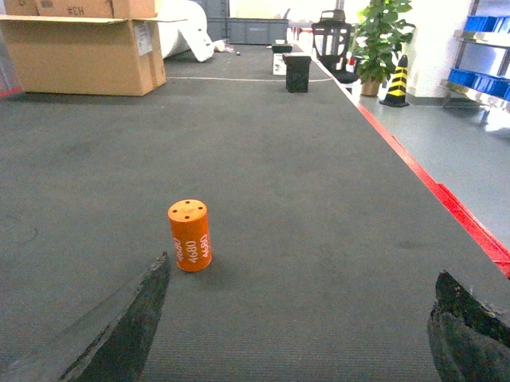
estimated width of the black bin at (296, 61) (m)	0.084
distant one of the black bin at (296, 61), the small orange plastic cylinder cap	black bin
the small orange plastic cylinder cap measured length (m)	0.090
